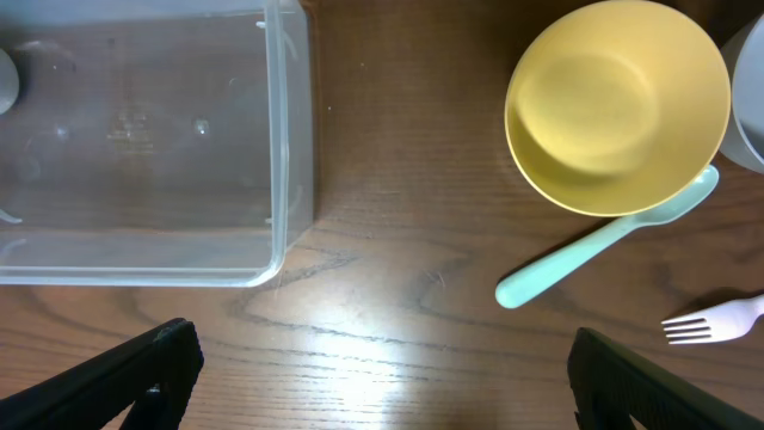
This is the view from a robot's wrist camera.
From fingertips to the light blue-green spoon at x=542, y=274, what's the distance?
21.2 cm

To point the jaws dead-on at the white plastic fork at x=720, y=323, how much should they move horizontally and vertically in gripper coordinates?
Right by 22.9 cm; down by 10.3 cm

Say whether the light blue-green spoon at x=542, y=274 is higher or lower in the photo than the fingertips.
Higher

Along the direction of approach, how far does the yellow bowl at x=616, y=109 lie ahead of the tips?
19.1 cm

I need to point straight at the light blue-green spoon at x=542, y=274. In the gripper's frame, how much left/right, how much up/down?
Right by 11.4 cm; down by 8.1 cm

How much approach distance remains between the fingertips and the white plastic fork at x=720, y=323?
13.4 cm

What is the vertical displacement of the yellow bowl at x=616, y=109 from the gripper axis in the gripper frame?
Up by 2.8 cm

